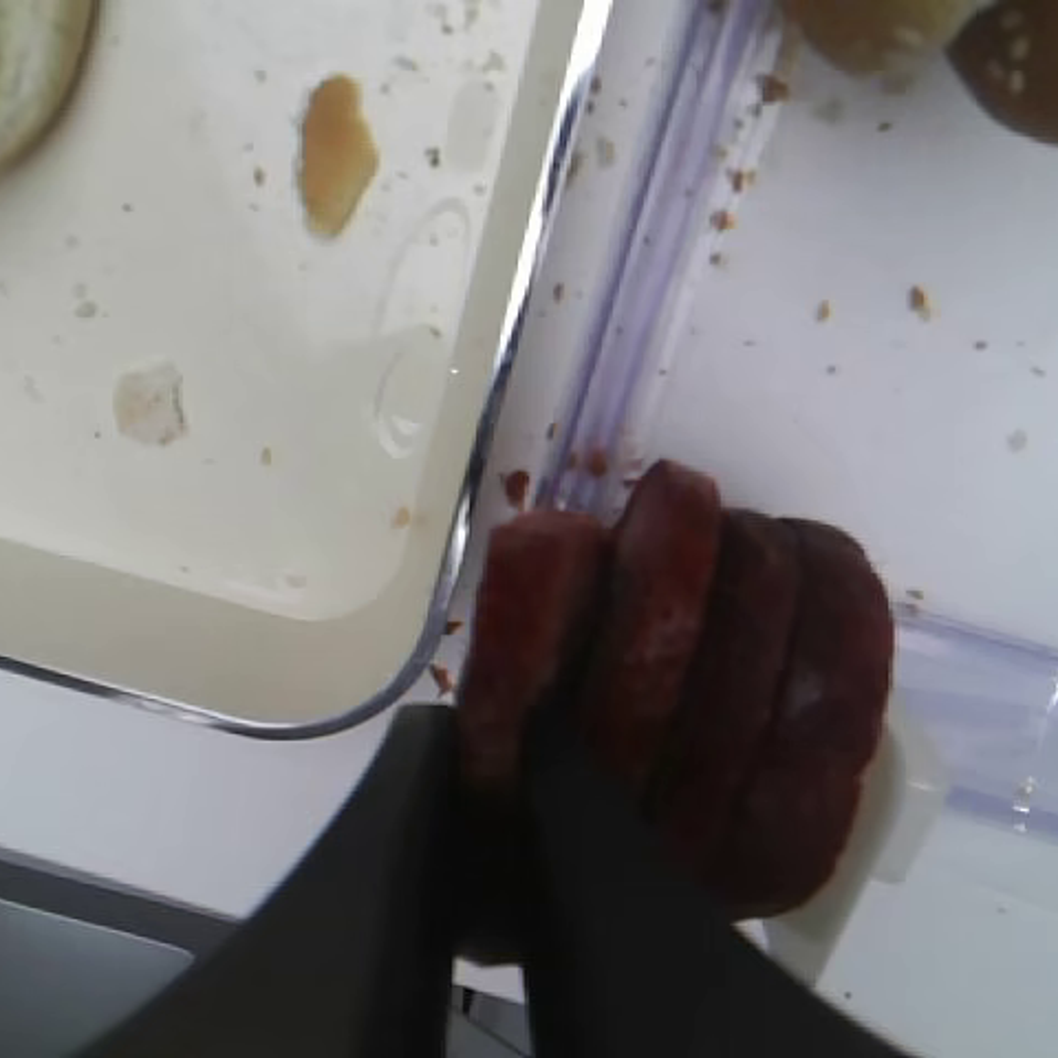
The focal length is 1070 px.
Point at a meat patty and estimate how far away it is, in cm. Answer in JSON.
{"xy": [671, 527], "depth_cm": 12.0}
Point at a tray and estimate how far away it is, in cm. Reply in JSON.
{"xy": [245, 574], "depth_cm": 19.4}
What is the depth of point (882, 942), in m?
0.206
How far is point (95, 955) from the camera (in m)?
0.416
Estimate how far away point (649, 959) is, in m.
0.072
